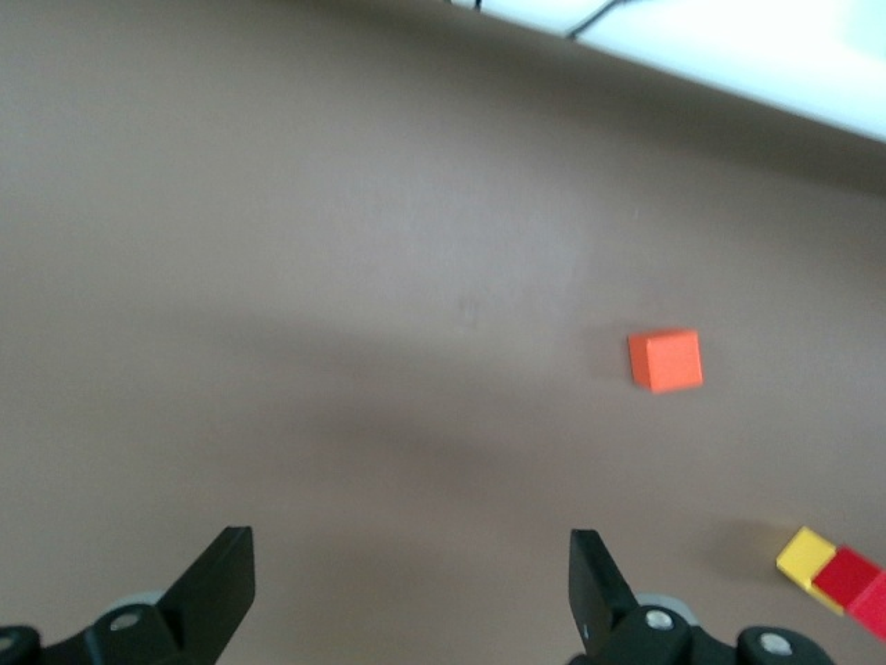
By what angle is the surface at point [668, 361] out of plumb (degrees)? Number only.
88
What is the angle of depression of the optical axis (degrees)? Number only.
85
